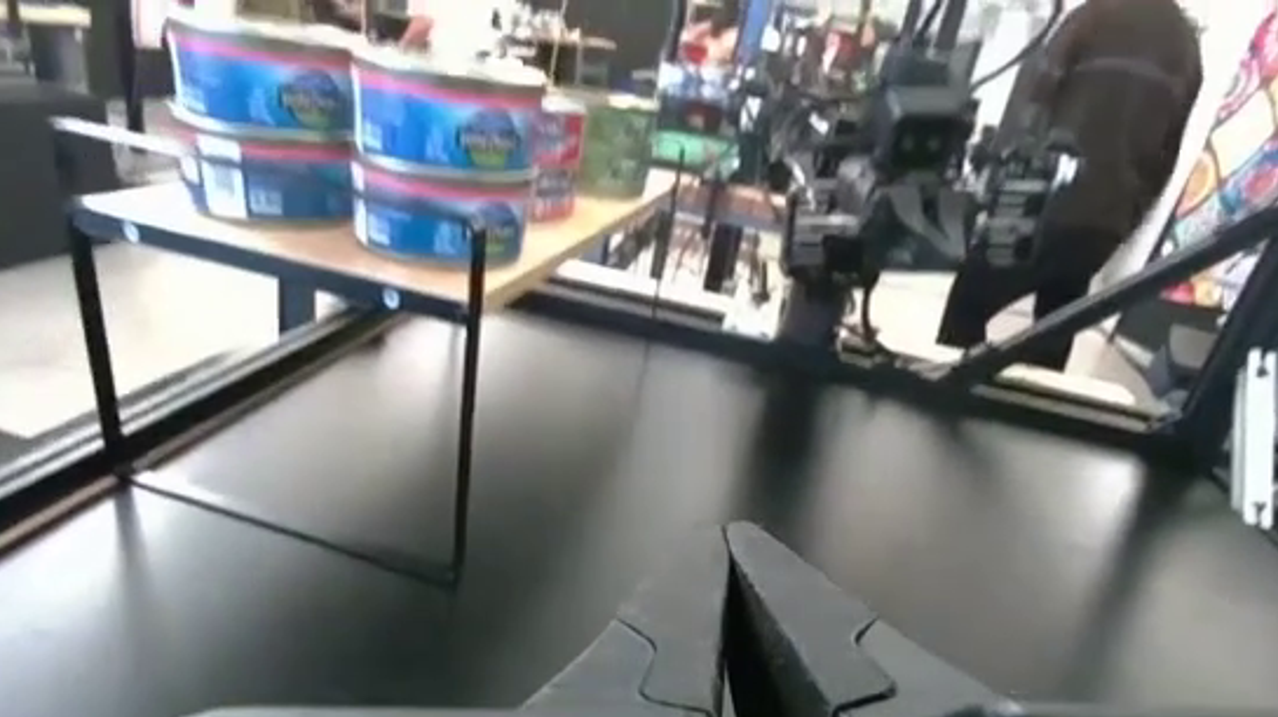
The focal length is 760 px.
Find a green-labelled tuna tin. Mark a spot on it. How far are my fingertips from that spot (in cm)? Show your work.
Where the fingertips would meet: pixel (730, 562), depth ≈ 11.0 cm
Green-labelled tuna tin: pixel (620, 113), depth ≈ 53.8 cm
Ahead = object depth - fingertip depth = 53.8 - 11.0 = 42.8 cm
Right of the fingertips ≈ -3.8 cm
Down from the fingertips ≈ -24.4 cm
Straight-line distance = √(ahead² + right² + down²) = √(42.8² + (-3.8)² + (-24.4)²) = 49.4 cm
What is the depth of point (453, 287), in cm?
32.6
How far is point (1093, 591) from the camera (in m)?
0.47
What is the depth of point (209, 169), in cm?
33.8
